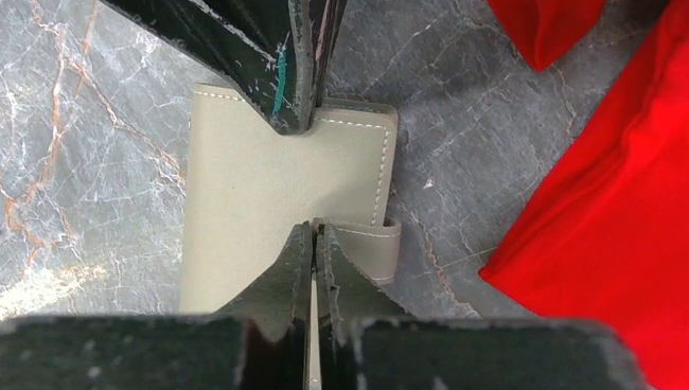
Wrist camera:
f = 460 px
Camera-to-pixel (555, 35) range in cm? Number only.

15.4

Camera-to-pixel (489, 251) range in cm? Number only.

18.0

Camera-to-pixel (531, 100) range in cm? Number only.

16.7

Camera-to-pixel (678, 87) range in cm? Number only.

13.2

